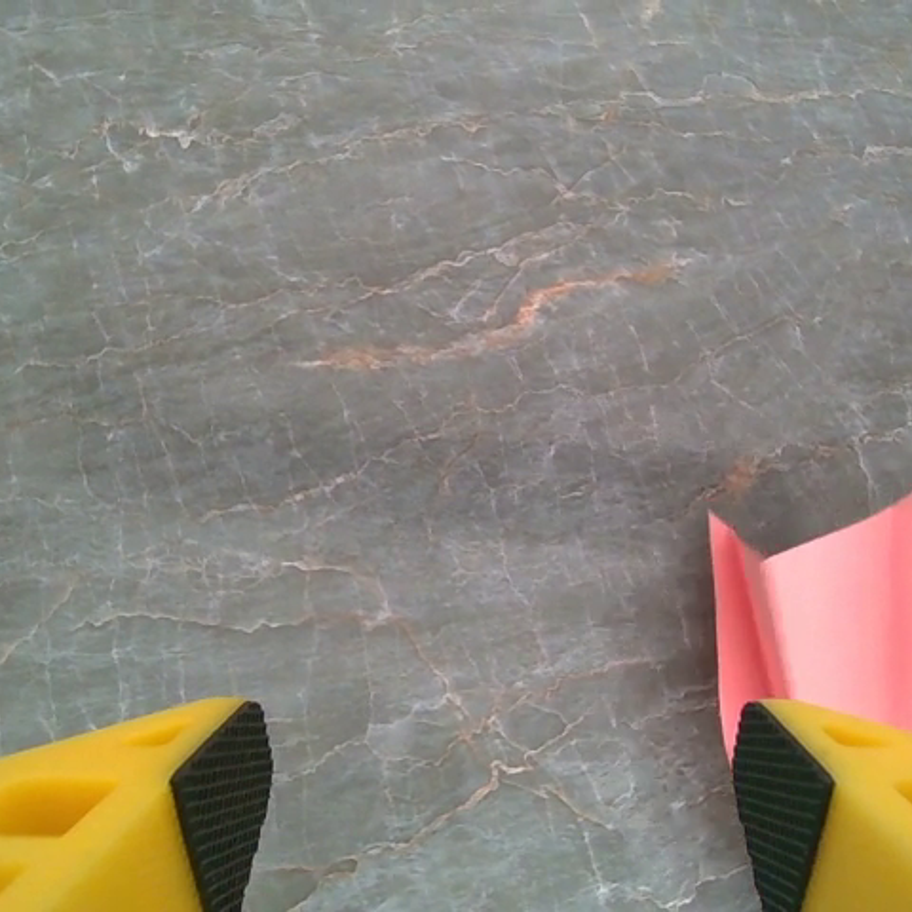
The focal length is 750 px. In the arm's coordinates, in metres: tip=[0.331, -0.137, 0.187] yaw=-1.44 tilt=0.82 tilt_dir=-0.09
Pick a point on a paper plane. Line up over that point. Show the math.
Paper plane: at (863, 629)
Going straight down, the gripper lands at: (388, 729)
Error right in the picture ≈ 0.178 m
Error up in the picture ≈ 0.034 m
Picture right, in the arm's axes = (cos(yaw), sin(yaw)) = (cos(-1.44), sin(-1.44)) = (0.130, -0.991)
Picture up, in the arm's axes = (-sin(yaw), cos(yaw)) = (0.991, 0.130)
Move = error right · picture right + error up · picture up = 0.178 · (0.130, -0.991) + 0.034 · (0.991, 0.130) = (0.057, -0.172) m
Goal = tip + move = (0.331, -0.137) + (0.057, -0.172) = (0.388, -0.309) m
Length of the move = √(0.057² + (-0.172)²) = 0.181 m
Lined up before the move (within 0.02 m)? 0.181 ≥ 0.02, so no
